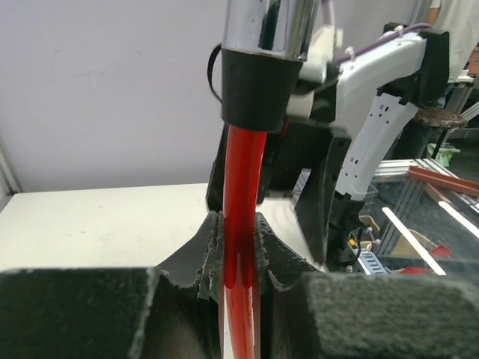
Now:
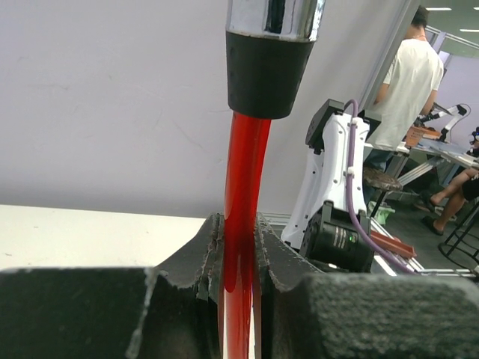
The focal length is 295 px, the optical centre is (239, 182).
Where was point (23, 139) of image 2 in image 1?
[75, 128]
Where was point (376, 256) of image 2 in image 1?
[438, 199]
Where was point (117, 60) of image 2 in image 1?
[143, 35]
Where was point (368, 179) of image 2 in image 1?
[424, 118]
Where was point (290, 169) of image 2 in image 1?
hidden
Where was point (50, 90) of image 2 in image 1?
[88, 78]
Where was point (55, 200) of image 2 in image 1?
[112, 181]
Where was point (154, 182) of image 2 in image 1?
[198, 152]
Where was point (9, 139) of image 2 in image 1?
[63, 130]
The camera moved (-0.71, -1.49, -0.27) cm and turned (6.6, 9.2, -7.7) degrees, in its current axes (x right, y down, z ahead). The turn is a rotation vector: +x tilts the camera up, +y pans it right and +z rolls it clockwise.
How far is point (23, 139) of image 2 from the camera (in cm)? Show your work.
In image 1: (75, 128)
Lens distortion: small
Without the rotation = (75, 128) rotated by (-6.6, -9.2, 7.7) degrees = (18, 132)
Shift in y = 132 − 139 = -7 px, too small to triangulate
Depth by eye ≈ 66.5 cm
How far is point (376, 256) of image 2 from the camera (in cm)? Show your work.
In image 1: (438, 199)
Lens distortion: small
Without the rotation = (438, 199) rotated by (-6.6, -9.2, 7.7) degrees = (372, 252)
Shift in x = 372 − 376 = -4 px, too small to triangulate
Depth by eye ≈ 89.1 cm
